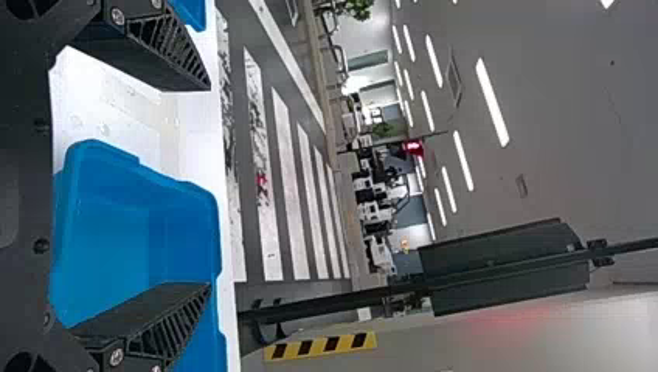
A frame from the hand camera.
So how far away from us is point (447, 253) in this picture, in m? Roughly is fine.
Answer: Looks like 1.65 metres.
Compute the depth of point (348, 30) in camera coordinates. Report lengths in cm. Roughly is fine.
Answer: Point (348, 30) sits about 822 centimetres away.
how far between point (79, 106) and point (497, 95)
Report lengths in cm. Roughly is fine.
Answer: Looks like 474 centimetres.
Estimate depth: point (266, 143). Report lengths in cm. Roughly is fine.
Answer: Close to 338 centimetres.
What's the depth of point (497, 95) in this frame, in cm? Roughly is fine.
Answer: Around 434 centimetres.
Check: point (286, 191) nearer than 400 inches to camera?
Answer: yes
